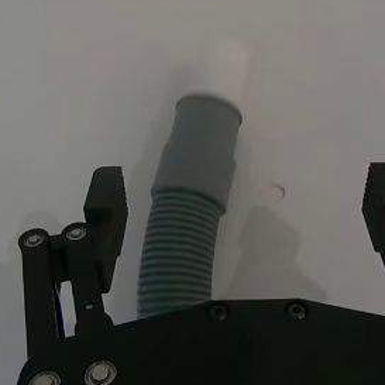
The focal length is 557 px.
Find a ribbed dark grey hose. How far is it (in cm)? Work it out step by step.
Position in the image: (176, 253)
Opposite edges: (150, 197), (224, 212)
Apparent size = √((224 − 150)² + (212 − 197)²) = 76 px
Actual size ≈ 2.4 cm
Depth = focal length × actual size ÷ apparent size = 557 × 2.4 ÷ 76 = 17.6 cm
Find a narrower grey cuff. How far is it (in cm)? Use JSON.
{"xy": [198, 145], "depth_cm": 18.4}
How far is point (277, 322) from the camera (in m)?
0.10
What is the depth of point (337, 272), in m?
0.18
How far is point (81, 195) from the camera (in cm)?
20.4
